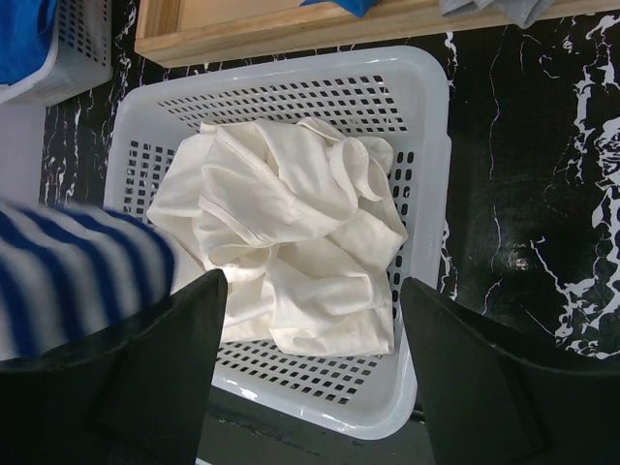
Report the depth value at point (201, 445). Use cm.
45.7 centimetres
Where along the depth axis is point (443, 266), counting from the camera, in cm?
33.1 centimetres
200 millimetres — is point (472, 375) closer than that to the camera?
yes
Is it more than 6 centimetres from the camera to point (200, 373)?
yes
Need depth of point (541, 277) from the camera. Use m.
0.294 metres
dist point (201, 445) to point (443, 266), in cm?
36.0 centimetres
